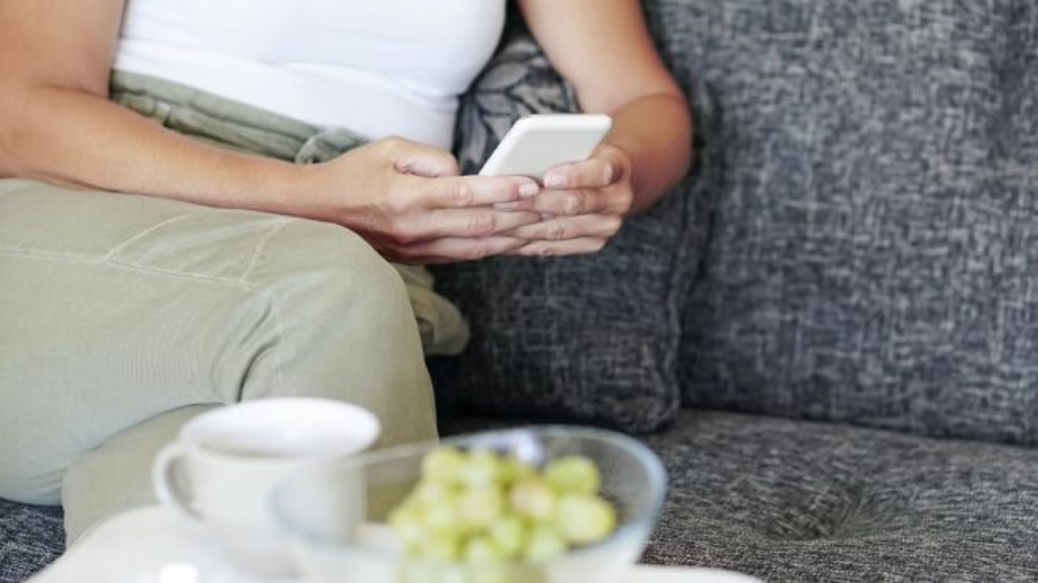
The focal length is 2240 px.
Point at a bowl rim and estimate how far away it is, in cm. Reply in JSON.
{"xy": [466, 440], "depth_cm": 121.3}
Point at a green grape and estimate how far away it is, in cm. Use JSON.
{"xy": [584, 519], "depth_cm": 112.6}
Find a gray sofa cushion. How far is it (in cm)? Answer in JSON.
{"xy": [565, 299], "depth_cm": 210.3}
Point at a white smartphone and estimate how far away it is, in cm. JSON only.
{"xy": [546, 143], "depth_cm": 168.3}
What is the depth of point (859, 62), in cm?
216.8
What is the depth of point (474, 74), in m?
2.101
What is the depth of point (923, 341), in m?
2.157
